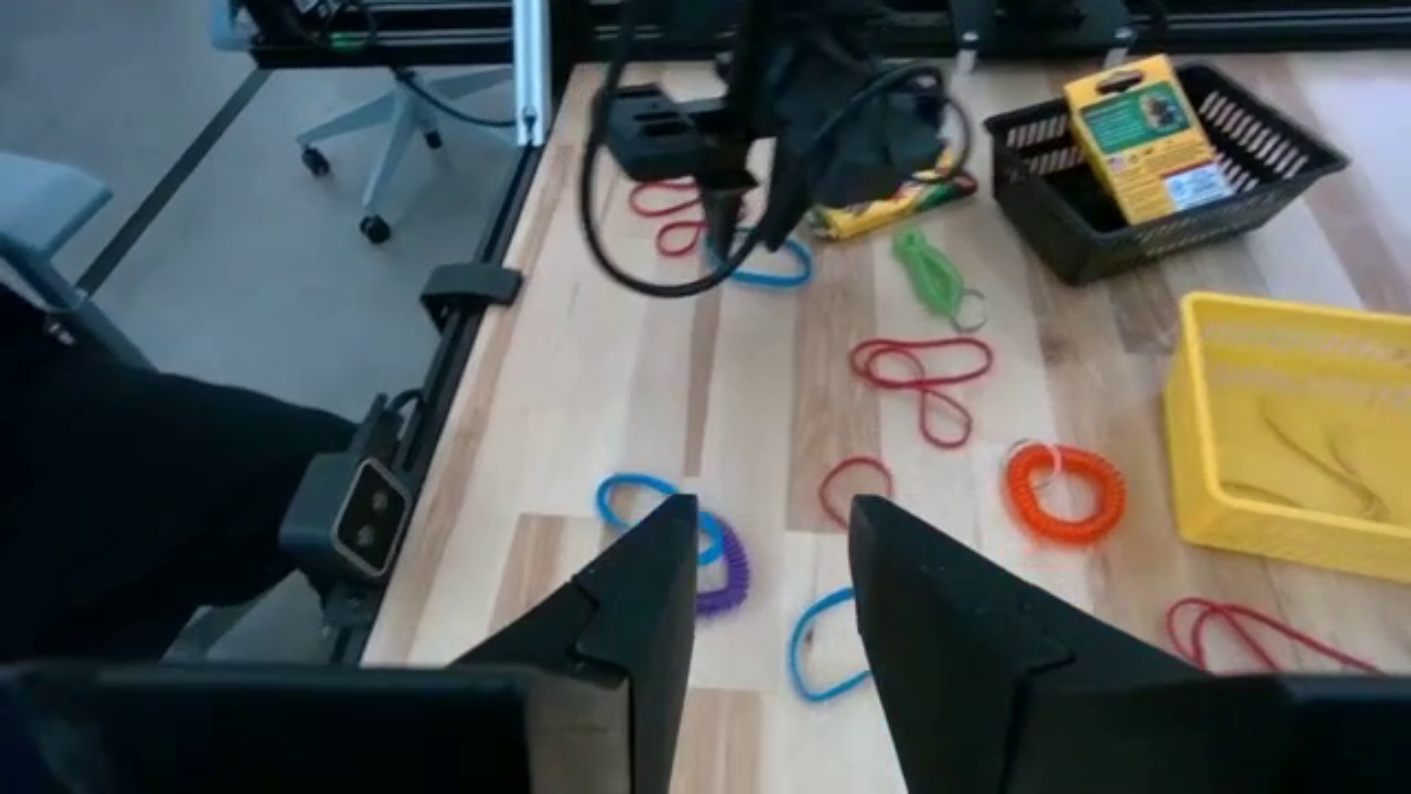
Operator: Sweeping the purple coil @ [717, 598] farther from the orange spiral coil @ [1074, 462]: fingers go on which side of the purple coil @ [717, 598], right or left, in the camera view? Answer in JSON.
Robot: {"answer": "right"}
Operator: When a scanner sweeps this picture from top to bottom, does it reach the orange spiral coil @ [1074, 462] earlier than the purple coil @ [717, 598]? Answer in JSON.
Robot: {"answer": "yes"}
Operator: A box must be placed so both the orange spiral coil @ [1074, 462] and the purple coil @ [717, 598] are to its right in the image. Which one should it sit just beside, the purple coil @ [717, 598] or the orange spiral coil @ [1074, 462]? Answer in JSON.
Robot: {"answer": "the purple coil"}
